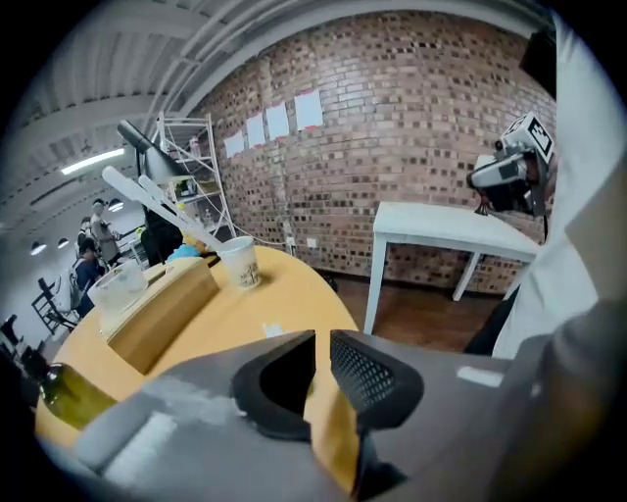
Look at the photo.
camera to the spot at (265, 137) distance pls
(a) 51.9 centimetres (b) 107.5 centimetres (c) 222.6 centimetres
b
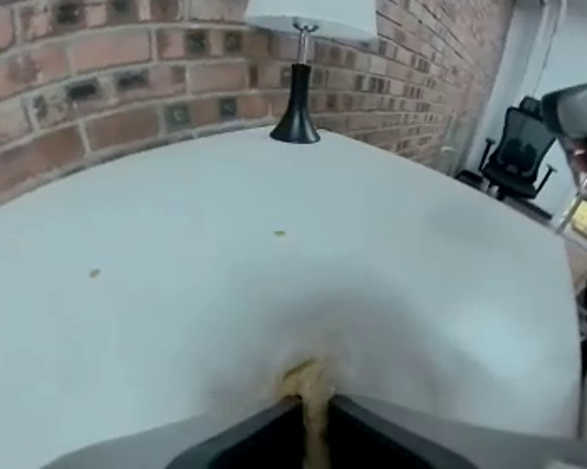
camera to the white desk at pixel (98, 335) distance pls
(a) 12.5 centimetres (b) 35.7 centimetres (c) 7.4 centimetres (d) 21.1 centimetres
a
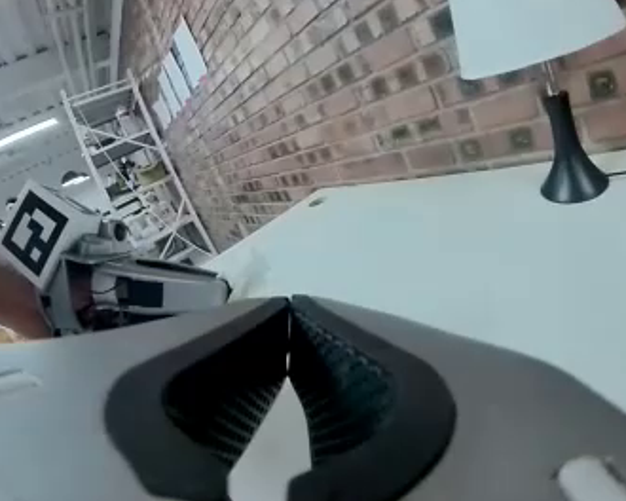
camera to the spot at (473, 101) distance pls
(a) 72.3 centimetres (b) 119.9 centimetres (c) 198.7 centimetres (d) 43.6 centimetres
d
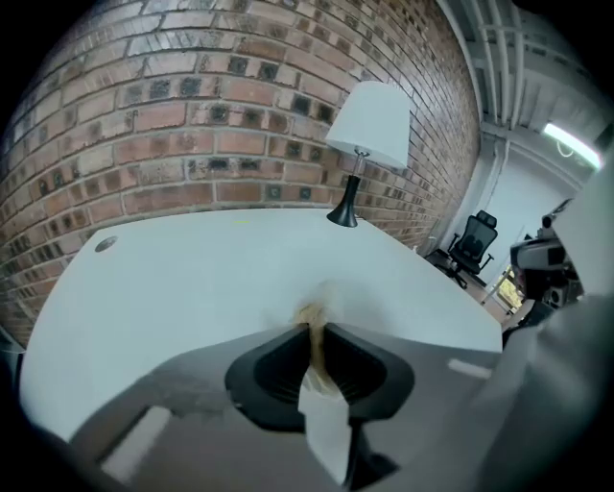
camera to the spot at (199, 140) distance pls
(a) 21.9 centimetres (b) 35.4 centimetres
a
